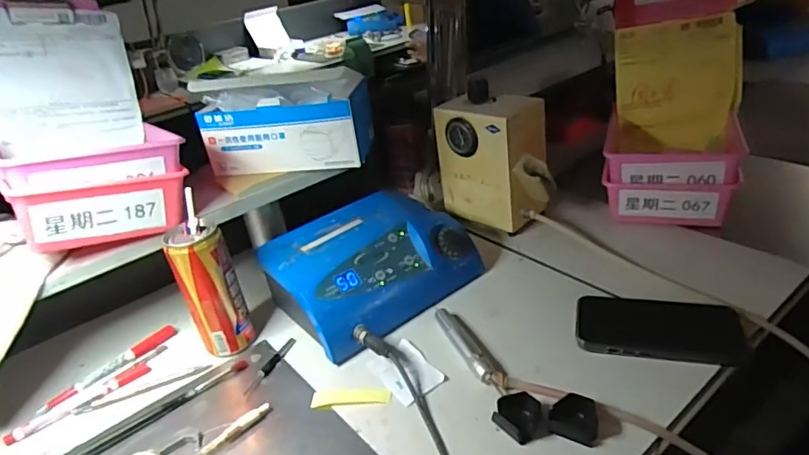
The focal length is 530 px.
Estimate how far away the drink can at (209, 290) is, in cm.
56.2
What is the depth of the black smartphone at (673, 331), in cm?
52.6
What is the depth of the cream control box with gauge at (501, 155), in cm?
72.3
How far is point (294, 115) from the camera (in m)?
0.611
